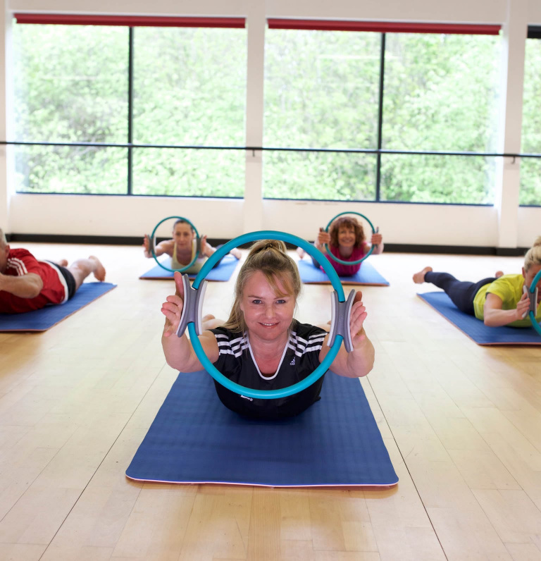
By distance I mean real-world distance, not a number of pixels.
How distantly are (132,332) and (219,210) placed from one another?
4.35 meters

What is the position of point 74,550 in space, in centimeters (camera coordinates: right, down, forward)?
(-46, 63, 148)

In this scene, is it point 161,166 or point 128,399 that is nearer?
point 128,399

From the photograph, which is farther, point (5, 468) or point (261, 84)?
point (261, 84)

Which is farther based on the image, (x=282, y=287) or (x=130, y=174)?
(x=130, y=174)

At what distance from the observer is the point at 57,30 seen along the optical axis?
7.54m

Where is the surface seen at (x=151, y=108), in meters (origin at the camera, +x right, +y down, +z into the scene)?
(-1.43, -2.07, 7.62)

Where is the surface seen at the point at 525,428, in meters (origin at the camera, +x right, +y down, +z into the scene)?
(0.92, 0.53, 2.28)

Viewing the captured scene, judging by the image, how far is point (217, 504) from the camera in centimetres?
170

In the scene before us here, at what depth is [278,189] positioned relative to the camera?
7.75 m

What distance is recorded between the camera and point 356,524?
63.9 inches

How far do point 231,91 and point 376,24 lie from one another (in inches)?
73.3

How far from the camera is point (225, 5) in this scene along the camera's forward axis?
7.31 meters

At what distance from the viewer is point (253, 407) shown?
2.16m

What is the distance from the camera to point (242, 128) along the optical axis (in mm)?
7668

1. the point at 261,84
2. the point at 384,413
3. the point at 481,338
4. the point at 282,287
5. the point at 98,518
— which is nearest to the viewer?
the point at 98,518

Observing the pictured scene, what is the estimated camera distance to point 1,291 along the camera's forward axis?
366cm

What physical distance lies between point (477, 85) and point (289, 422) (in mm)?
6472

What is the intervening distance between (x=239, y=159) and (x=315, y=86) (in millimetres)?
1258

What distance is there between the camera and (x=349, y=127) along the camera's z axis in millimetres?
7629

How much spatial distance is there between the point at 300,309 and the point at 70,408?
2076mm

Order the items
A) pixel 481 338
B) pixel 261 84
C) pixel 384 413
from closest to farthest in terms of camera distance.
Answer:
pixel 384 413
pixel 481 338
pixel 261 84

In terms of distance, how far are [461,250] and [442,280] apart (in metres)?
3.25
